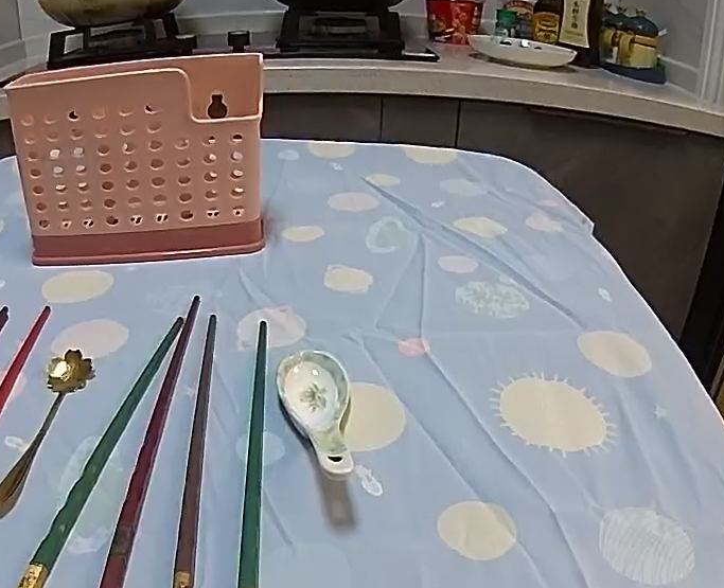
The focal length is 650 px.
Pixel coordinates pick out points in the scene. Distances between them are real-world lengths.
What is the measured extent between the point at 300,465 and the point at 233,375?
8.0 centimetres

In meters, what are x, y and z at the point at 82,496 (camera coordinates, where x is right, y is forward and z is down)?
(-0.125, 0.263, 0.086)

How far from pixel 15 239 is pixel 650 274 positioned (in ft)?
3.499

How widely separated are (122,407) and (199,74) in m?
0.285

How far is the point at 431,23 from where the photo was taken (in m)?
1.376

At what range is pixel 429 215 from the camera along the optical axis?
58.0cm

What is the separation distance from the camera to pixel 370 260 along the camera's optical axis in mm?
492

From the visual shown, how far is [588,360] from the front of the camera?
0.391 metres

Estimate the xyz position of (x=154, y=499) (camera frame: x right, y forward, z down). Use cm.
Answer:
(-9.2, 26.9, 8.8)

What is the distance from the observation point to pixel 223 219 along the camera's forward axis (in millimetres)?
487

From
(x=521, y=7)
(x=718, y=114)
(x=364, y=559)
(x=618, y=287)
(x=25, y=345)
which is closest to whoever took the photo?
(x=364, y=559)

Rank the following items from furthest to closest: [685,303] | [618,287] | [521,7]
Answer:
[521,7] → [685,303] → [618,287]

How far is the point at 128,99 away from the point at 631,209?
3.039 feet

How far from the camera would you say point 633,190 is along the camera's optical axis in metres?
1.084

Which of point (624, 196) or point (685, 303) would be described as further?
point (685, 303)

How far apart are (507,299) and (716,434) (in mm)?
170

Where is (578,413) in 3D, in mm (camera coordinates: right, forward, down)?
(119, 344, 62)

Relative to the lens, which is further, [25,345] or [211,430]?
[25,345]

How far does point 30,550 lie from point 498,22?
4.582ft

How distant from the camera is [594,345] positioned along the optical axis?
0.407 meters

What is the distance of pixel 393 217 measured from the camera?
22.52 inches

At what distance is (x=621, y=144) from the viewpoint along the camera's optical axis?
1045 mm
